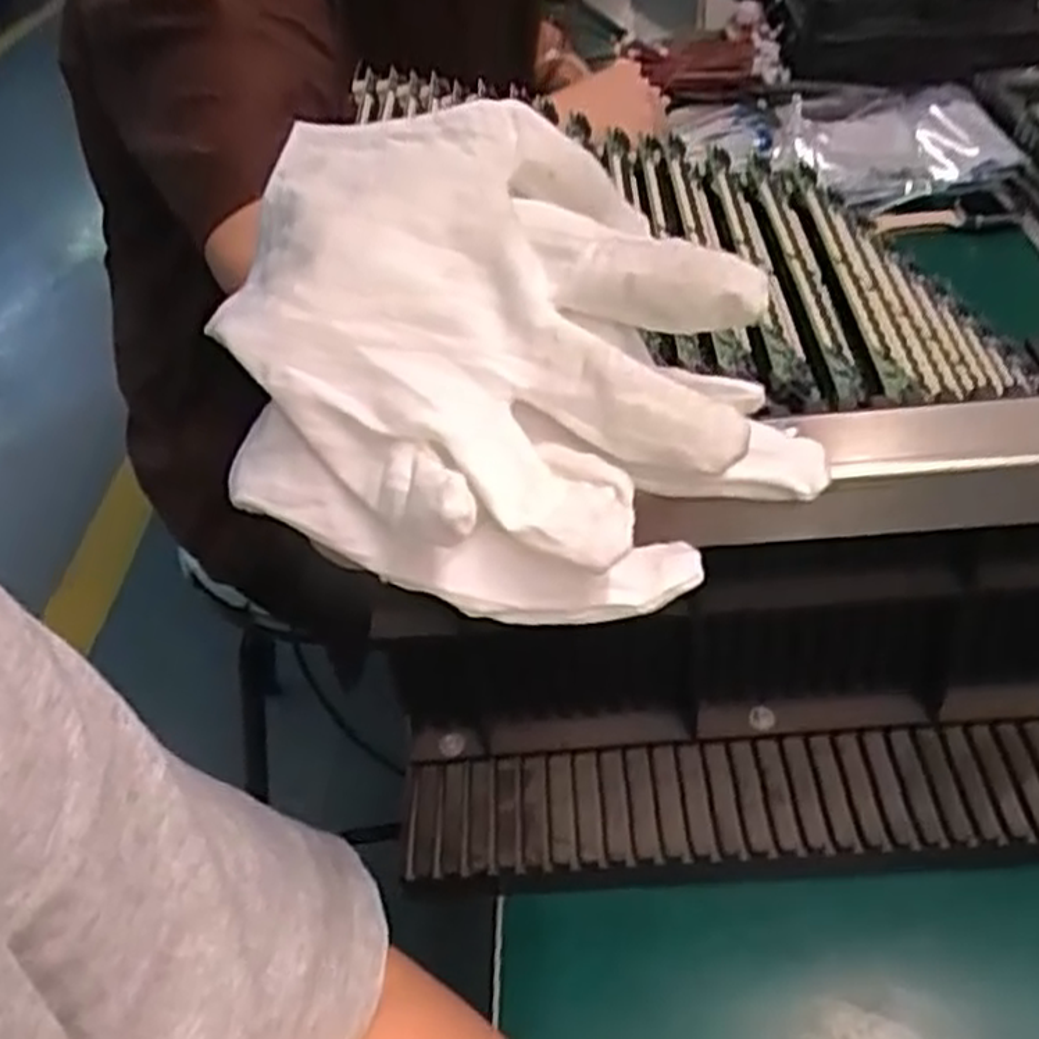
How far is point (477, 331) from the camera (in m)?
0.241
